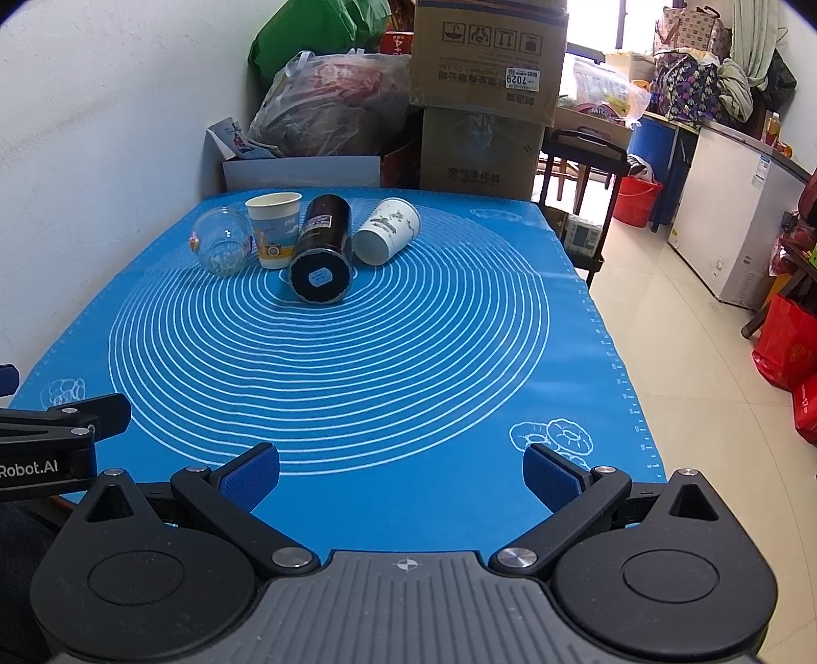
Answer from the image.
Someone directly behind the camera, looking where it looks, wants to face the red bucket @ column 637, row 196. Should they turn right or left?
Right.
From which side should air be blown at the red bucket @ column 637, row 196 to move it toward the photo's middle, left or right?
Right.
